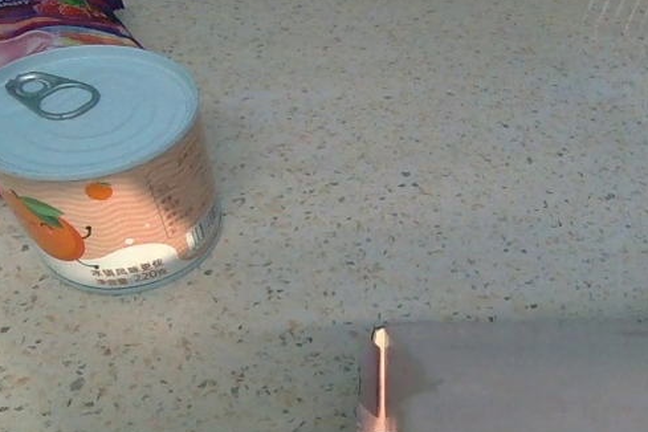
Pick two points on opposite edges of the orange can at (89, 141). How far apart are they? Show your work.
True size ≈ 9.5 cm
Edge pixels: (71, 48), (119, 293)
Size in pixels = √((119 − 71)² + (293 − 48)²) = 250 px
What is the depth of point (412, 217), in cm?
24.7
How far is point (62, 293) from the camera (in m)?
0.201
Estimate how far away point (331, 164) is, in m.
0.265
